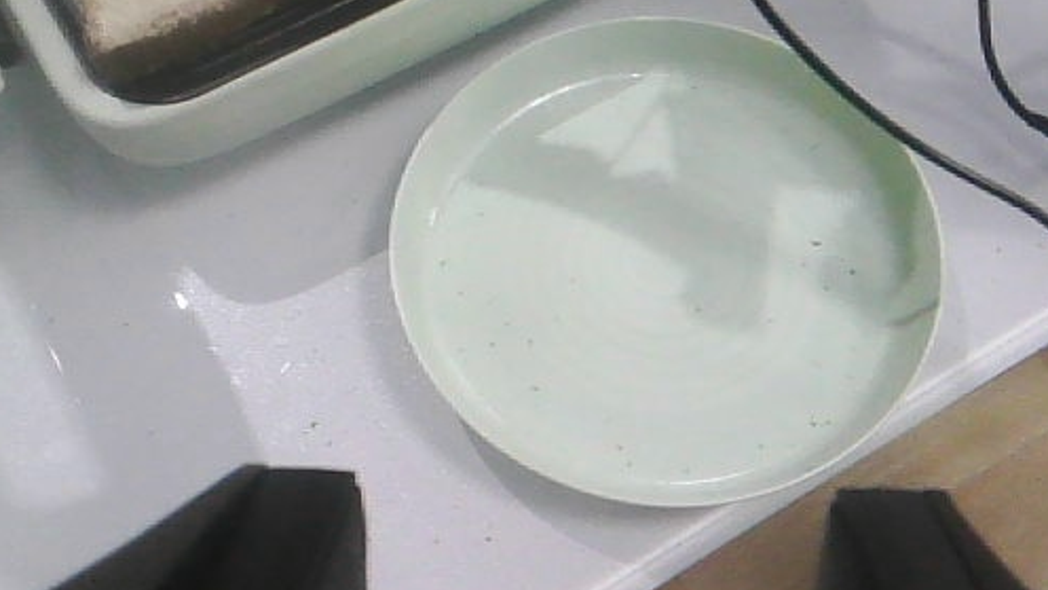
[request] How wide is the plate seen at (666,263) from the gripper's point of view?
1) 180 millimeters 2) 91 millimeters 3) 46 millimeters
[reply] 1)
